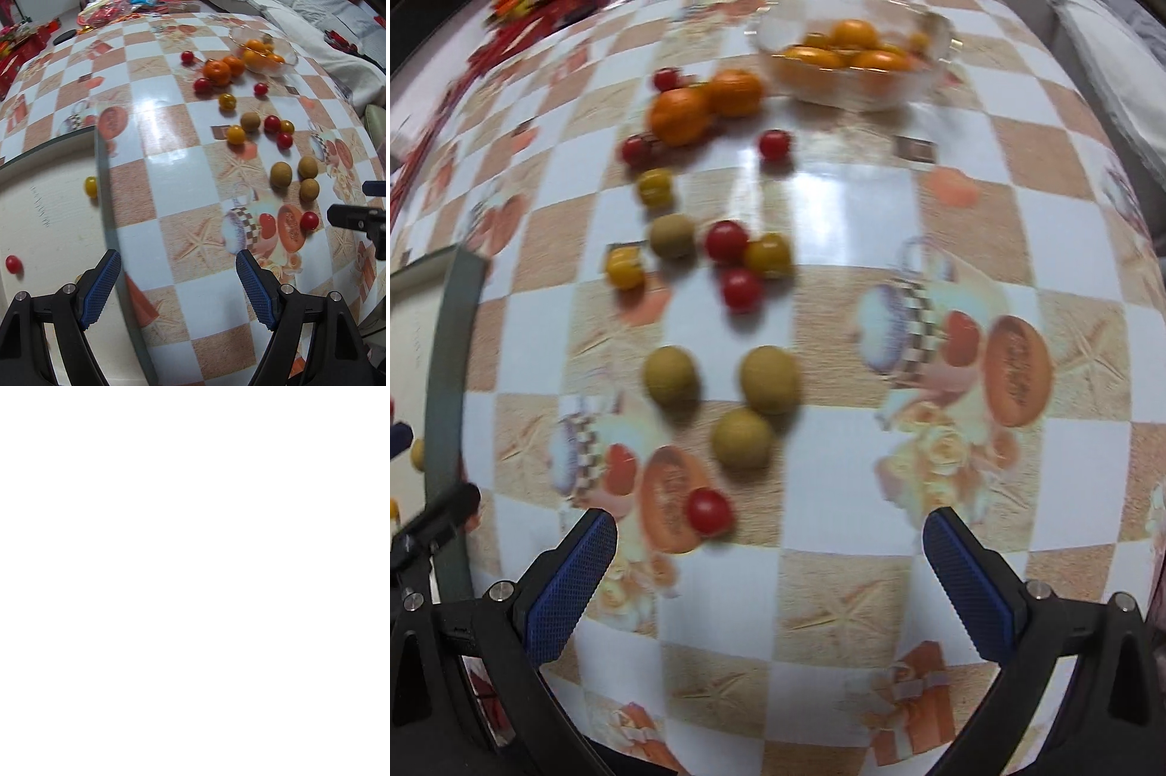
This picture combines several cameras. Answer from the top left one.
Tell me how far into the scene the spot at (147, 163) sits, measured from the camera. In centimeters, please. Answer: It's roughly 19 cm from the lens.
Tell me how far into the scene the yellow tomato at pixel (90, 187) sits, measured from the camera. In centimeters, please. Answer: It's roughly 16 cm from the lens.
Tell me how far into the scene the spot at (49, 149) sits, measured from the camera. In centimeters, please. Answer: It's roughly 16 cm from the lens.
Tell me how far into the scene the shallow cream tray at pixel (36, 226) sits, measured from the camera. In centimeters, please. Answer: It's roughly 15 cm from the lens.
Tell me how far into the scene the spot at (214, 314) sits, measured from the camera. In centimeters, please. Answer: It's roughly 15 cm from the lens.
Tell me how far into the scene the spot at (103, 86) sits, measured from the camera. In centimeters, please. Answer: It's roughly 22 cm from the lens.
